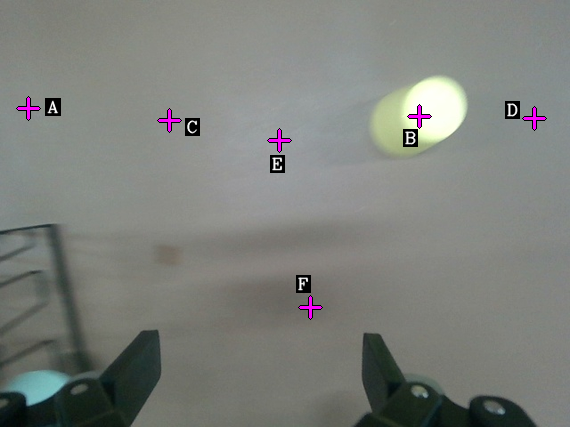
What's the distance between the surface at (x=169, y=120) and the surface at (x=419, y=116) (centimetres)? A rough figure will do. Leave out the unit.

27

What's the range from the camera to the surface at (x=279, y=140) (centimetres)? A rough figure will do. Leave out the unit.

40

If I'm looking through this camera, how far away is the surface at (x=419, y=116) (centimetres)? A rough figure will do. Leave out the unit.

31

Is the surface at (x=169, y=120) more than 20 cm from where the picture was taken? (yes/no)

Yes

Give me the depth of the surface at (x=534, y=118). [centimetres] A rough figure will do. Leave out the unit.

39

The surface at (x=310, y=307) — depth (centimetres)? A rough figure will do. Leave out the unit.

42

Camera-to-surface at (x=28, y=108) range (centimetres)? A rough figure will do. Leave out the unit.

40

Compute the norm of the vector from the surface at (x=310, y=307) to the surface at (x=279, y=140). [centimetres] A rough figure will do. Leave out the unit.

20

